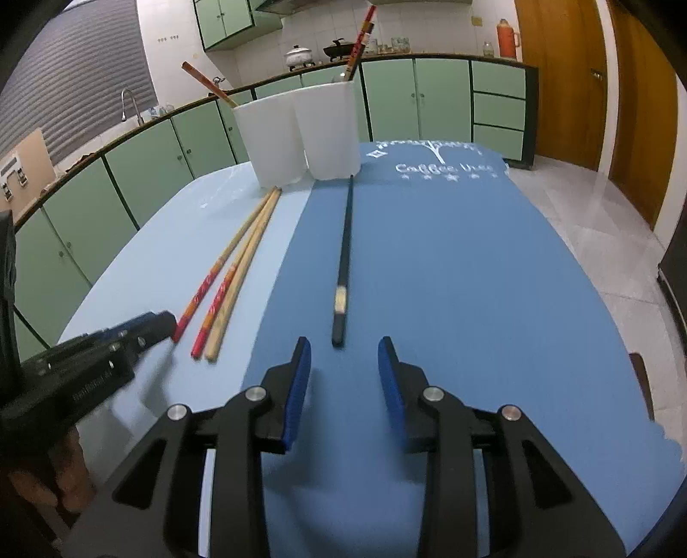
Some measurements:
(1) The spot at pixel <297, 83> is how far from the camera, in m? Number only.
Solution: 1.552
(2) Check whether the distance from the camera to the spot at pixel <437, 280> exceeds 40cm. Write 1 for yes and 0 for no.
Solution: 0
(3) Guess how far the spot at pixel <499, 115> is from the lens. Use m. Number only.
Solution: 1.243
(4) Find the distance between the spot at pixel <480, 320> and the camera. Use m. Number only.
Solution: 0.139
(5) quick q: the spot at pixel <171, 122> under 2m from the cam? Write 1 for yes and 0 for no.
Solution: 1
